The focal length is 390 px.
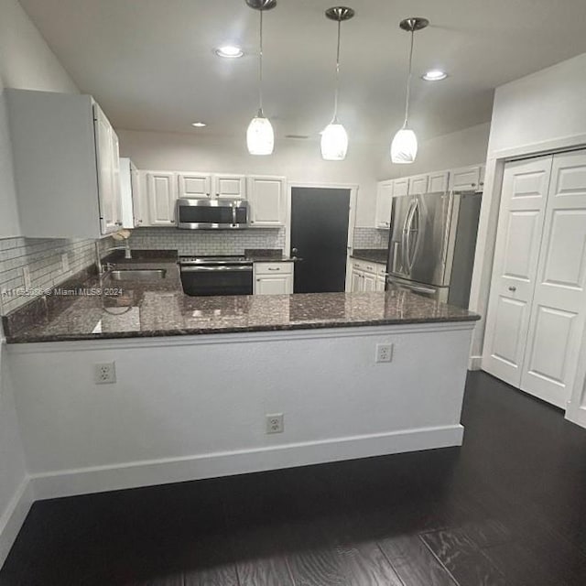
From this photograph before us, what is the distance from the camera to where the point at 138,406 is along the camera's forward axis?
1929 millimetres

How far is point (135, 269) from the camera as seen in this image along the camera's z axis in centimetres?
414

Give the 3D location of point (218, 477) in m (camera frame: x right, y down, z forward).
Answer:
(-0.40, 0.99, 2.10)

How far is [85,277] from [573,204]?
3761mm

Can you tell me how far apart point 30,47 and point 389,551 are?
10.1ft

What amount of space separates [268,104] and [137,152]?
227cm

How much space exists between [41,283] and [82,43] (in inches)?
59.7

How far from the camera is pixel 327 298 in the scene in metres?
2.53

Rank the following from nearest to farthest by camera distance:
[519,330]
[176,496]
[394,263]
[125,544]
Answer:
[125,544]
[176,496]
[519,330]
[394,263]

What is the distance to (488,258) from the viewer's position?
3.44 metres

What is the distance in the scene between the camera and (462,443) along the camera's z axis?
2.47 metres

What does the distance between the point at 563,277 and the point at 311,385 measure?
2.08m

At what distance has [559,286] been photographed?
2863 mm

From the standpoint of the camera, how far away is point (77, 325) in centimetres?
188

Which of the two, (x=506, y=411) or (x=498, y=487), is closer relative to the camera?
(x=498, y=487)

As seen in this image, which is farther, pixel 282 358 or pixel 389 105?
pixel 389 105

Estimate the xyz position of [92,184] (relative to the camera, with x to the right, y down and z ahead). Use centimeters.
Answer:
(-103, -56, 200)

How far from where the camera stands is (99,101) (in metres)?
3.70

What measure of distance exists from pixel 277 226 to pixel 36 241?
347 centimetres

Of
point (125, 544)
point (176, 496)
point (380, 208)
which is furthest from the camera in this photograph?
point (380, 208)

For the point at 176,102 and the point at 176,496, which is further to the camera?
the point at 176,102

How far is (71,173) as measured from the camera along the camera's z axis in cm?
197

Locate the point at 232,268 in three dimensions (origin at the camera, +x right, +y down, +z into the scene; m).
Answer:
(-0.78, -0.31, 5.02)
